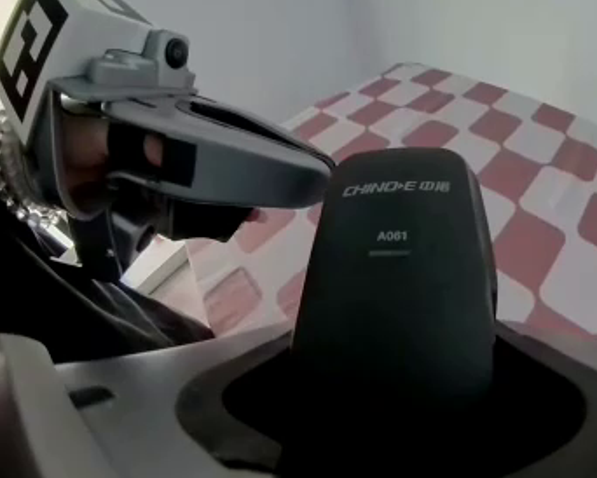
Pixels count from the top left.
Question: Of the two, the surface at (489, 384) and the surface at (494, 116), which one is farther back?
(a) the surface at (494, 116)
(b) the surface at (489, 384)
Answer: a

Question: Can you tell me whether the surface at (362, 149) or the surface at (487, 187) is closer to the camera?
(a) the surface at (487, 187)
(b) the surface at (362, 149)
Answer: a

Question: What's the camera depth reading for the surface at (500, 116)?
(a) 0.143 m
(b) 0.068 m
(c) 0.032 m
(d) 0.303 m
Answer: d

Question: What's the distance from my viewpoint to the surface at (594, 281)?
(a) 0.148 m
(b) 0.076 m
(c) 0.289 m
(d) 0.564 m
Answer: a

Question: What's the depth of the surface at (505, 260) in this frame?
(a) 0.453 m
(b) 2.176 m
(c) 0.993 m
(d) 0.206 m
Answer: d

